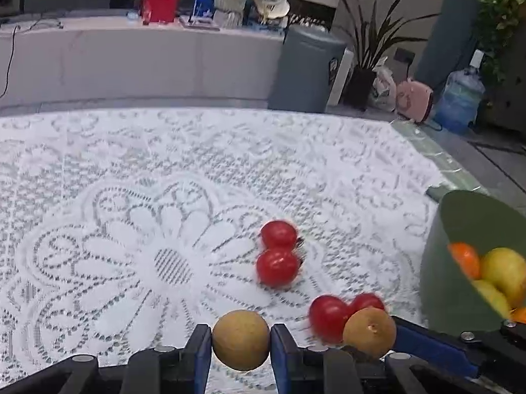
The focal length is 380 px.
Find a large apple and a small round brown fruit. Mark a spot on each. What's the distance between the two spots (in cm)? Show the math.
Large apple: at (504, 268), depth ≈ 29.2 cm
Small round brown fruit: at (241, 338), depth ≈ 14.6 cm
Offset in the image plane ≈ 24.5 cm
Depth offset = 29.2 − 14.6 = 14.6 cm
Total distance = √(offset in the image plane² + depth offset²) = √(24.5² + 14.6²) = 28.5 cm
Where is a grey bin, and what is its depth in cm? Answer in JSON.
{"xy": [311, 55], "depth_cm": 133.8}
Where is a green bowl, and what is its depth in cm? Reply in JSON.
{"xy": [479, 220], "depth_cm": 33.1}
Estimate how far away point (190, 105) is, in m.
1.49
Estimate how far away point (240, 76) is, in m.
1.54
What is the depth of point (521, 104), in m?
2.22
